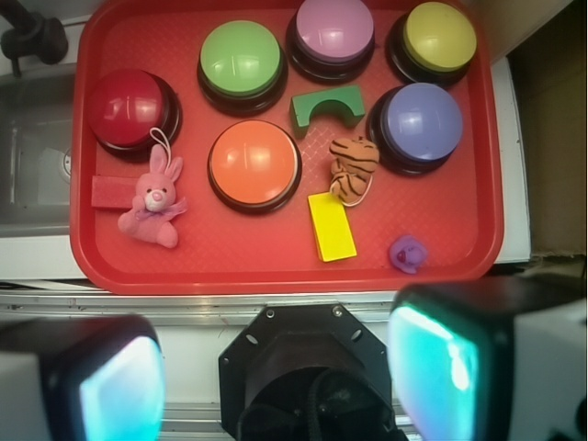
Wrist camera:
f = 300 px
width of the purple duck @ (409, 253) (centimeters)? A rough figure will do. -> around 3 cm
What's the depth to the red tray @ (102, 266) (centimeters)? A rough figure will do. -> around 28 cm
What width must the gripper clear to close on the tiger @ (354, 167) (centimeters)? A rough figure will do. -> around 4 cm
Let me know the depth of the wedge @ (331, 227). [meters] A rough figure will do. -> around 0.28 m
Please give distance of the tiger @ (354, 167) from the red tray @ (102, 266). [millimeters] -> around 250 mm
